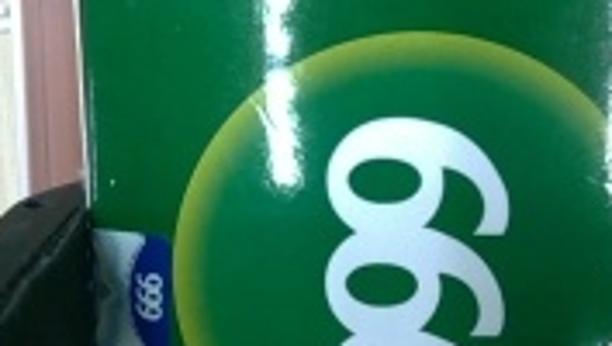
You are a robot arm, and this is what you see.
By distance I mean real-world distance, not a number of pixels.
How far from pixel (119, 133) is pixel (271, 91)? Round it. Tell me briefly. Close to 2 cm.
Distance of pixel (420, 323) from the lens? Round it. Tell me briefly. Roughly 9 cm.
Are the camera and pixel (119, 133) separated by more than 4 cm? (yes/no) yes
